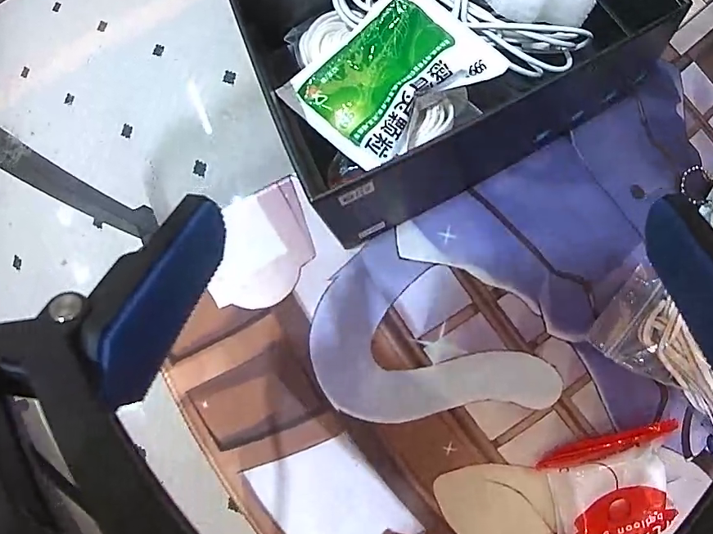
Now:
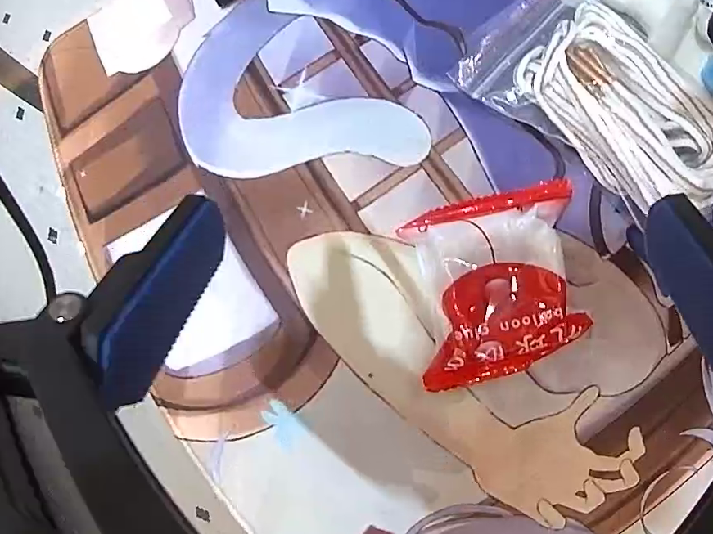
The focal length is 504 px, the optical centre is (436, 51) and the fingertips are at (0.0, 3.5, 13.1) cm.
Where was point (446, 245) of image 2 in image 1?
[577, 475]
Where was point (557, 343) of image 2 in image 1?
out of view
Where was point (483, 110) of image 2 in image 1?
[611, 364]
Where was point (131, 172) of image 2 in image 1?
[262, 409]
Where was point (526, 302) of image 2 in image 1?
[638, 513]
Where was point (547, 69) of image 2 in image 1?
[670, 332]
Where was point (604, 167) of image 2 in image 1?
[701, 398]
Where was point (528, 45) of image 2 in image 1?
[653, 301]
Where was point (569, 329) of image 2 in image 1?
[664, 524]
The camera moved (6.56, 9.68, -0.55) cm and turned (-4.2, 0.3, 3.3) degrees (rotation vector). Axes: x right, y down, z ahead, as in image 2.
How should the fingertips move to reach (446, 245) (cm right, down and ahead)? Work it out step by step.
In image 1: (577, 475)
Lens distortion: too large to triangulate
Depth by eye ~ 16.0 cm
Right of the camera ~ 0.3 cm
Down from the camera ~ 6.5 cm
Offset = (right, down, depth) - fingertips = (0.3, 6.5, 16.0) - (0.0, 3.5, 13.1) = (0.3, 3.0, 2.9) cm
Would the fingertips close on that exact spot? no
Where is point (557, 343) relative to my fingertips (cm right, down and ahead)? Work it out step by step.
In image 1: out of view, so can't triangulate
Depth by eye ~ 14.5 cm
Right of the camera ~ 4.0 cm
Down from the camera ~ 9.8 cm
Offset = (right, down, depth) - fingertips = (4.0, 9.8, 14.5) - (0.0, 3.5, 13.1) = (4.0, 6.3, 1.4) cm
Would the fingertips close on that exact spot? no
